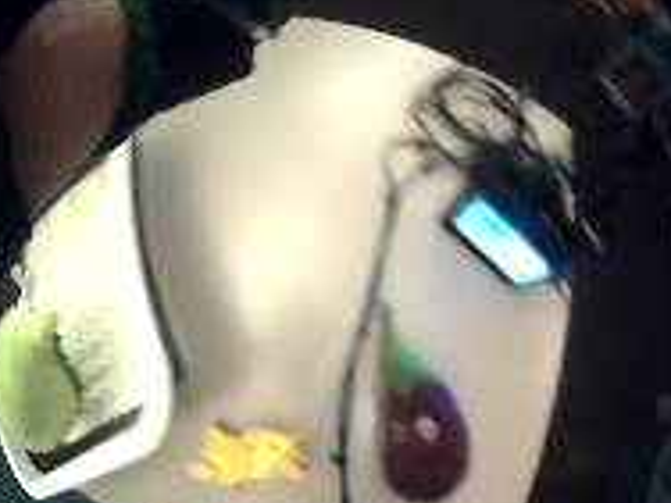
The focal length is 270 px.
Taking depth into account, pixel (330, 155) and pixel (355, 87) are 12.9 cm apart.
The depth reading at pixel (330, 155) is 32.9 cm.
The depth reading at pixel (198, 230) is 30.0 cm.
